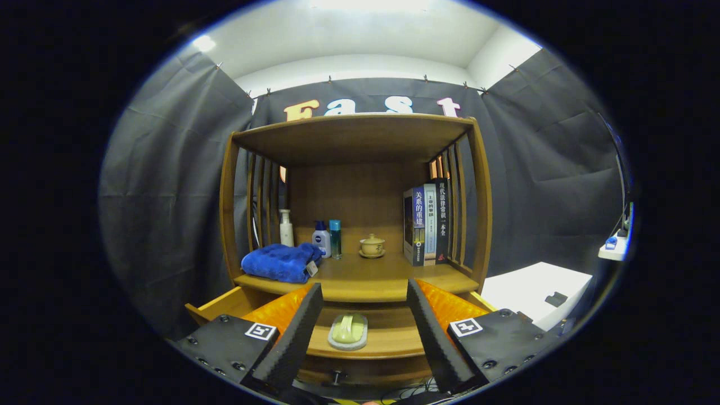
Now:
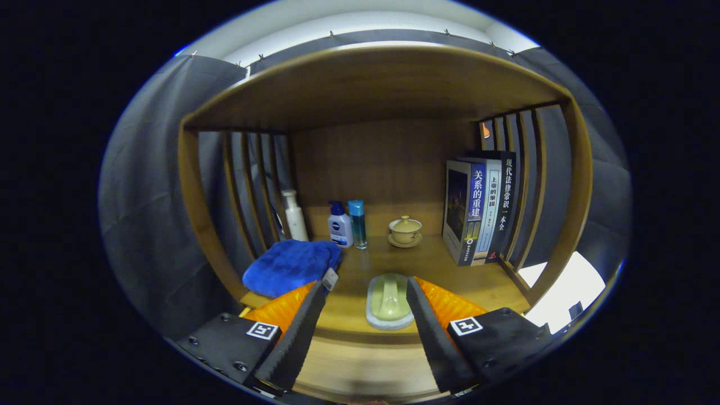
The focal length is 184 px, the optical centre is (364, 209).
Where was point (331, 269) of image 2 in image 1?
[313, 261]
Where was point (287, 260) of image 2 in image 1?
[280, 251]
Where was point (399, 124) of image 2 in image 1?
[370, 167]
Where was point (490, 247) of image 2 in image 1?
[437, 249]
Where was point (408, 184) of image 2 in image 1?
[374, 211]
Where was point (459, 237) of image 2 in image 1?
[411, 243]
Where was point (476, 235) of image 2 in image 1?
[422, 239]
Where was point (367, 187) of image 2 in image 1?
[344, 214]
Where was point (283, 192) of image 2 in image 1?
[280, 209]
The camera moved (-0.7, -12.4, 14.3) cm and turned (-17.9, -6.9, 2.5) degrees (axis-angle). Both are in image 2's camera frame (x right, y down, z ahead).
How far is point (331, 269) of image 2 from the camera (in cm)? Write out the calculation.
In image 1: (313, 261)
Lens distortion: too large to triangulate
Estimated depth ≈ 34.6 cm
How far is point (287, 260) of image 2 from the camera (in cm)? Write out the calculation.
In image 1: (280, 251)
Lens distortion: too large to triangulate
Estimated depth ≈ 33.4 cm
